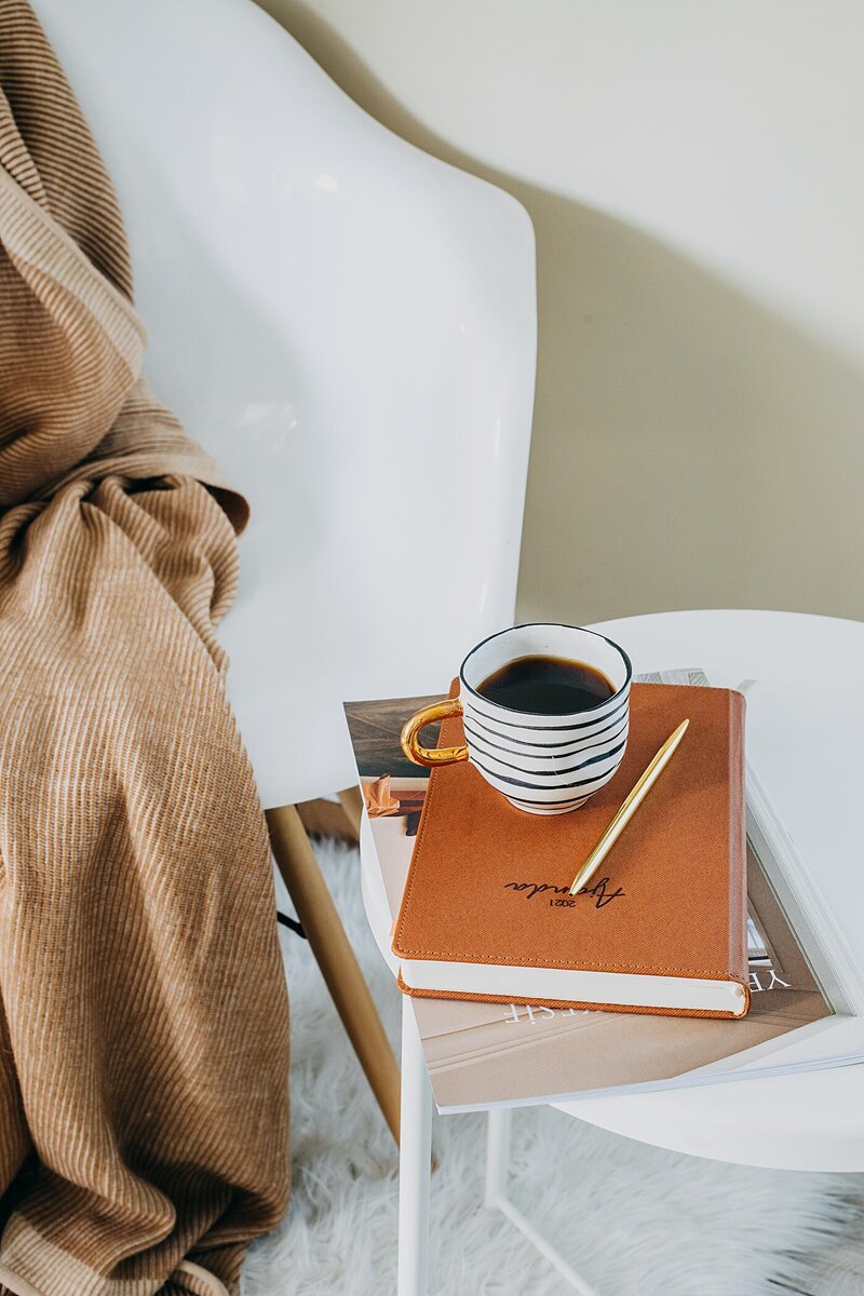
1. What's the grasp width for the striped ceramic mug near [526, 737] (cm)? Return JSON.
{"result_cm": 8.9}
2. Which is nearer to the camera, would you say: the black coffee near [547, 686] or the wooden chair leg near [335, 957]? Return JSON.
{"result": "black coffee"}
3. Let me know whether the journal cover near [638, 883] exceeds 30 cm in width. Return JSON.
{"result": false}
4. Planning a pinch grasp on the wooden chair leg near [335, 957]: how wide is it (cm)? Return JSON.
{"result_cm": 2.6}
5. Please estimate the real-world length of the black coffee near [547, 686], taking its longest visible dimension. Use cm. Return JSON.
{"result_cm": 6.6}
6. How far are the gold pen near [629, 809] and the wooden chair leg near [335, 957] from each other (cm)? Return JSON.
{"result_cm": 48.5}
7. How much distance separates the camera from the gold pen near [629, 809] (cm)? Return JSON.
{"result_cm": 87.0}
